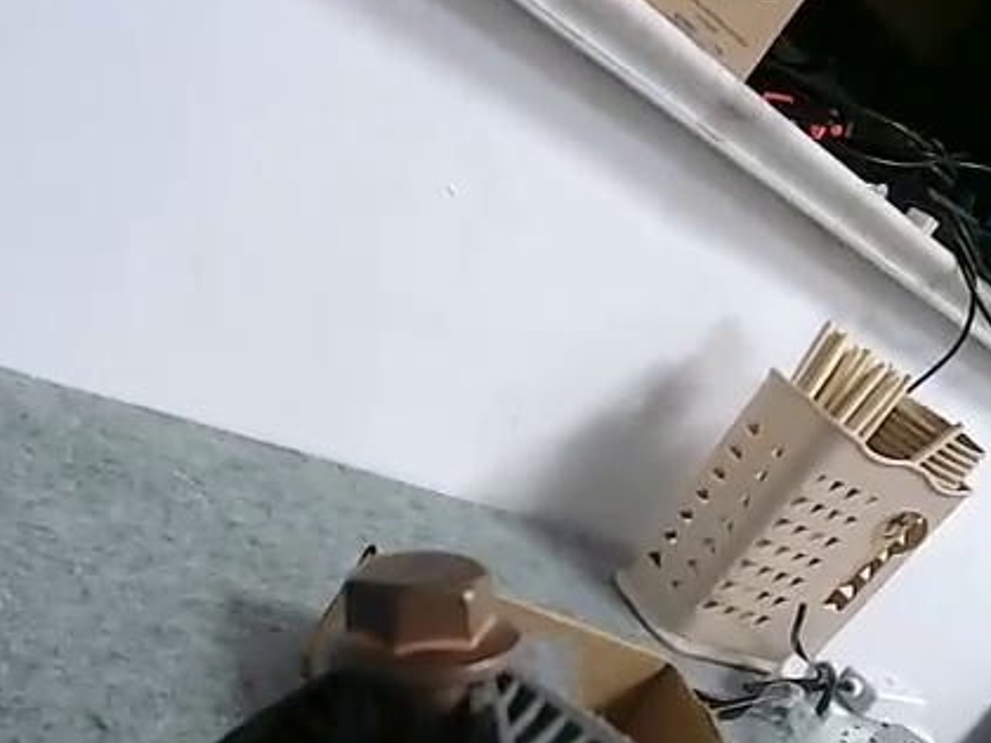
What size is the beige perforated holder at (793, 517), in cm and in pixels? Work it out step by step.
Real size ≈ 15.9 cm
Edges: (702, 655), (863, 442)
Size in the image = √((863 - 702)² + (655 - 442)²) = 267 px
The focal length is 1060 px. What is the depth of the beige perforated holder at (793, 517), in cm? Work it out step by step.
Depth = focal length · real size / size in the image = 1060 · 15.9 / 267 = 63.1 cm
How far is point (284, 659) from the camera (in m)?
0.391
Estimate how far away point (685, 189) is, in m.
0.576
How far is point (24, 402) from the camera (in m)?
0.440
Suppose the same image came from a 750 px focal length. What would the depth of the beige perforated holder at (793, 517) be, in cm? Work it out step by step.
Depth = focal length · real size / size in the image = 750 · 15.9 / 267 = 44.7 cm
